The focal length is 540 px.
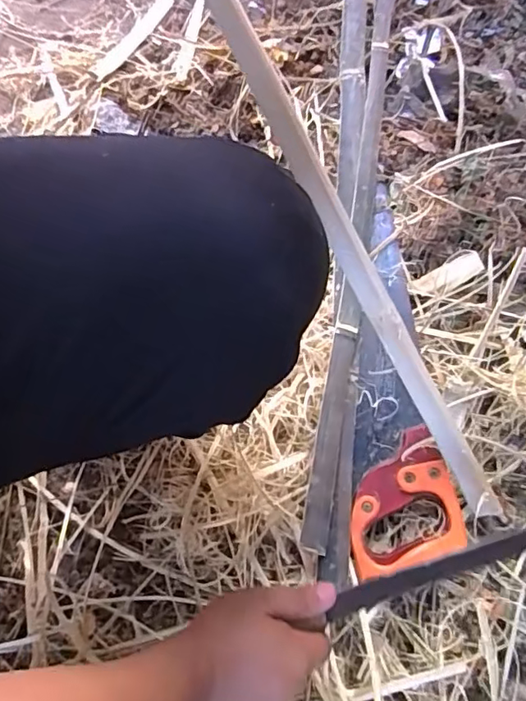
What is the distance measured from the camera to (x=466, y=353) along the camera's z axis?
60.8 cm

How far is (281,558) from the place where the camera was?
577 mm

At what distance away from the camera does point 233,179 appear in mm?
298

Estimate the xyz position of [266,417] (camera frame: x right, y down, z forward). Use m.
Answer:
(0.004, 0.074, 0.611)

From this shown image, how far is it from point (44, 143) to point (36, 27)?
0.718m

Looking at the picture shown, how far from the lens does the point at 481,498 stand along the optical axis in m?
0.547

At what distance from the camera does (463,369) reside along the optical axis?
595 millimetres

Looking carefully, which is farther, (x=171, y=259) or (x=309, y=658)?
(x=309, y=658)

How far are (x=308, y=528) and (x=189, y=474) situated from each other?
15.2 centimetres

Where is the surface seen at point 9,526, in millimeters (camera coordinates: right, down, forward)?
(-284, 197, 632)

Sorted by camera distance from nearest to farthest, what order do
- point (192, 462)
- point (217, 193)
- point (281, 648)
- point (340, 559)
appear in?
point (217, 193) → point (281, 648) → point (340, 559) → point (192, 462)

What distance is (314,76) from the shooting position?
0.822 metres

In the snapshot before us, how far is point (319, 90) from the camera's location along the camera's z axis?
0.803 metres

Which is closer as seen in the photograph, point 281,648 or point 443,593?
point 281,648

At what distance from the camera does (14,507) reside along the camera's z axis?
63.7cm

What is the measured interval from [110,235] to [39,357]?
77mm

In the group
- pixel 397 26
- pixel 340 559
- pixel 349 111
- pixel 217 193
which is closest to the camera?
pixel 217 193

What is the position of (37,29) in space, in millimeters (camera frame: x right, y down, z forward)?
(-358, -512, 857)

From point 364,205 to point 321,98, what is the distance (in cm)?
22.2

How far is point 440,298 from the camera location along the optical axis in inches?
24.82

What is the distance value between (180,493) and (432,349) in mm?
323

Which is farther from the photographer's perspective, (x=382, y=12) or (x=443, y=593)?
(x=382, y=12)

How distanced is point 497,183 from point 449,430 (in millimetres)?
333
